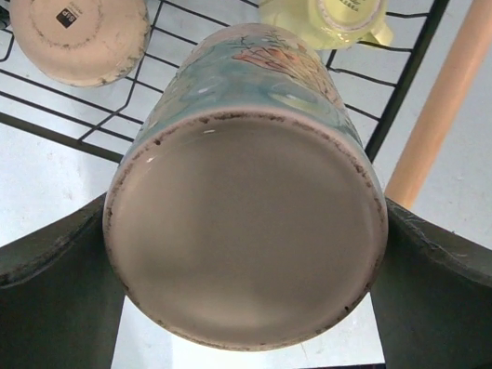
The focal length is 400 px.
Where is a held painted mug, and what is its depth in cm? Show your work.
Location: (246, 220)
Endpoints: (110, 262), (358, 138)
Apparent size = √((358 - 110)² + (262 - 138)²) = 277 px
Actual size ≈ 7.2 cm
Depth = focal length · actual size / apparent size = 400 · 7.2 / 277 = 10.4 cm
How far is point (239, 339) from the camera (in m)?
0.113
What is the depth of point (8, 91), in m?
0.397
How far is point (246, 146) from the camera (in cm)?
9.5
